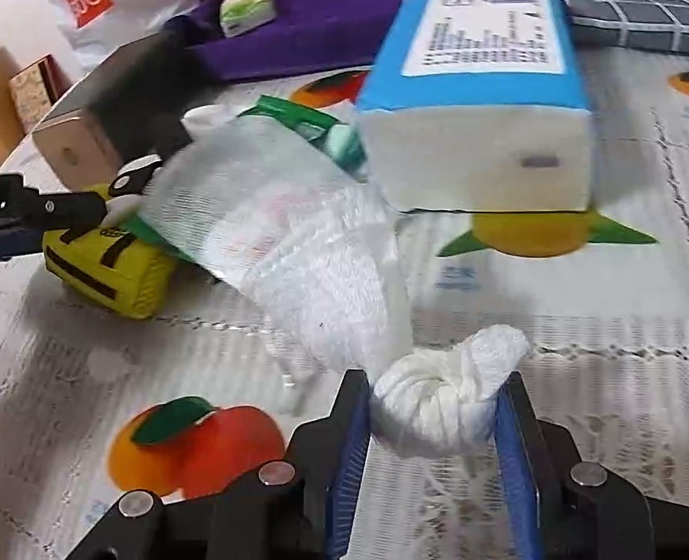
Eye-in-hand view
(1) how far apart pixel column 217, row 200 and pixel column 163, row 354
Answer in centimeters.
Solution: The straight-line distance between pixel column 217, row 200 and pixel column 163, row 354 is 7.2 cm.
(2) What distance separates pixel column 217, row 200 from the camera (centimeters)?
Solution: Relative to the camera, pixel column 217, row 200 sits at a depth of 20.3 cm.
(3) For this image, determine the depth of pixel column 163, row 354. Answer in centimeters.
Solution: Measured from the camera, pixel column 163, row 354 is 19.8 cm away.
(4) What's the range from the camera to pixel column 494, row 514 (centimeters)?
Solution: The range from the camera to pixel column 494, row 514 is 12.2 cm.
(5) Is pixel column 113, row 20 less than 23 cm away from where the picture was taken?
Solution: no
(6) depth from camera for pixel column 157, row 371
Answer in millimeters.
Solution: Relative to the camera, pixel column 157, row 371 sits at a depth of 193 mm.
